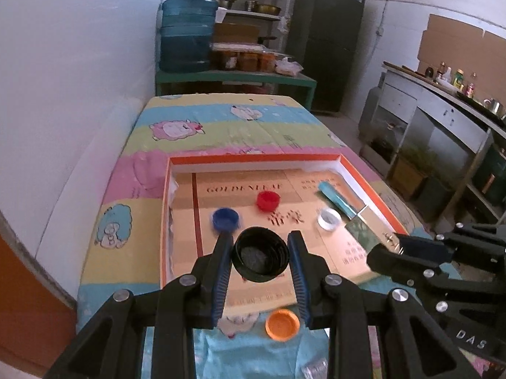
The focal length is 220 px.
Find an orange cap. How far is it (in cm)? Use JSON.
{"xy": [283, 325], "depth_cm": 17.2}
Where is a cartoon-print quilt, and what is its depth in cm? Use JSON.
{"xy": [200, 124], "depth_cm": 48.7}
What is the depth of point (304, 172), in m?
0.383
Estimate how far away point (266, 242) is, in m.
0.122
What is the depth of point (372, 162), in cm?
151.8
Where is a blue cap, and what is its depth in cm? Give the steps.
Position in the image: (226, 220)
Edges: (211, 220), (238, 220)
Size in pixels = 238 - 211 = 27 px
True size ≈ 3.1 cm
Depth = focal length · true size / size in pixels = 220 · 3.1 / 27 = 25.3 cm
